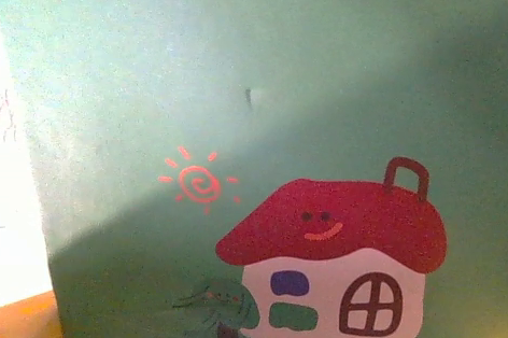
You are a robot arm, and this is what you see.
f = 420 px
1. Compute the up-down displacement of the small green book at pixel x=265, y=80 from the gripper's pointing axis in the tool frame.
A. 6 centimetres down
B. 6 centimetres up
B. 6 centimetres up
